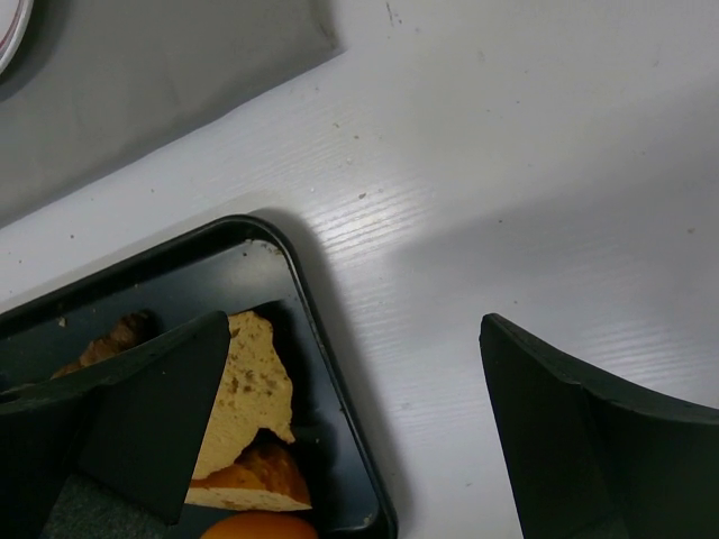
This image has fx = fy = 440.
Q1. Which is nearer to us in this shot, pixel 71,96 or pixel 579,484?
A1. pixel 579,484

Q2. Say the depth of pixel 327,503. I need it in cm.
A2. 29.9

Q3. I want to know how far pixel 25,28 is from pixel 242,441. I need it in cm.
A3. 29.3

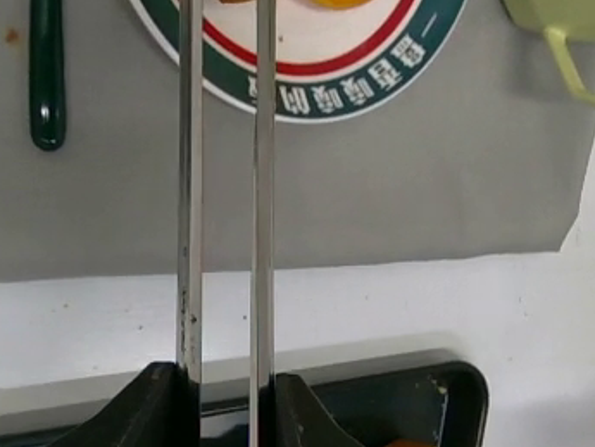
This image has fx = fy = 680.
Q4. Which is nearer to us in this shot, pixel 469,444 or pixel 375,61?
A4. pixel 375,61

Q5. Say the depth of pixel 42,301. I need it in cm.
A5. 29.3

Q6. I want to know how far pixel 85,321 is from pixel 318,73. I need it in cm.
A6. 16.0

